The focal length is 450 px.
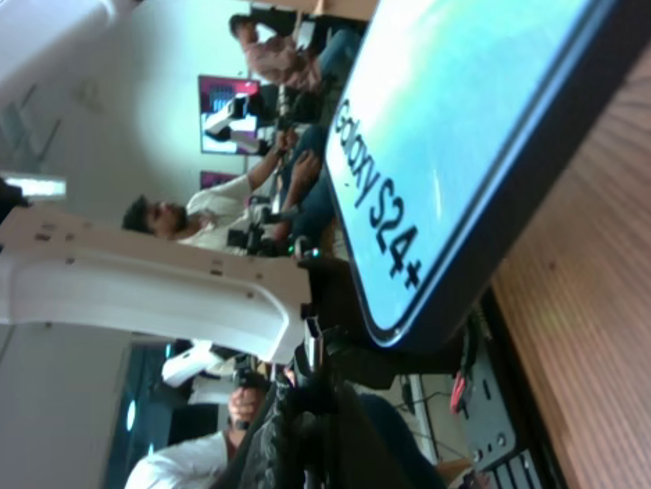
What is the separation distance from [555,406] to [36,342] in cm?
452.8

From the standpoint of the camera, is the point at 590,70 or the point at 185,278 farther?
the point at 185,278

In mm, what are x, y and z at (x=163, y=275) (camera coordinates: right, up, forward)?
(-101, -19, 280)

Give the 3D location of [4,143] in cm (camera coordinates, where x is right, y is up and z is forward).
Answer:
(-248.8, 78.2, 346.8)

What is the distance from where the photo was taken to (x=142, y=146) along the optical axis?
3603 millimetres

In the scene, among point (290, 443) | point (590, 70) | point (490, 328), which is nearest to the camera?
point (590, 70)

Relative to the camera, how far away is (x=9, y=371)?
147.29 inches

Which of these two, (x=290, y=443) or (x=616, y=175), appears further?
(x=616, y=175)

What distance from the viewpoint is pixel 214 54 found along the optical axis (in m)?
3.463

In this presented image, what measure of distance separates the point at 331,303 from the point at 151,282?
0.118 metres

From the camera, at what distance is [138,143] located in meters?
3.603

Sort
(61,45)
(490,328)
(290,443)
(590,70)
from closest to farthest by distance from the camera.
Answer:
(590,70) < (290,443) < (61,45) < (490,328)

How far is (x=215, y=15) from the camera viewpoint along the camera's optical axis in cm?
341.3

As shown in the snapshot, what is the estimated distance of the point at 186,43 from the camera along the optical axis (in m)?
3.460

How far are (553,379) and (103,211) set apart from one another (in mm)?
3938

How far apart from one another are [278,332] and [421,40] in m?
0.251

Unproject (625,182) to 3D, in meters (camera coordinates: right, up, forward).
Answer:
(0.169, 0.035, 0.250)

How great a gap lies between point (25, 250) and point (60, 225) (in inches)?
1.16

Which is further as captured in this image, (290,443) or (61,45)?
(61,45)

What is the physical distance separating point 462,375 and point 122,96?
3837 mm

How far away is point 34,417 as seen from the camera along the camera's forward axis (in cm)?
366.2

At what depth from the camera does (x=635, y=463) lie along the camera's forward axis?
0.775ft

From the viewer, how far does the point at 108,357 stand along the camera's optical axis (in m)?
4.037
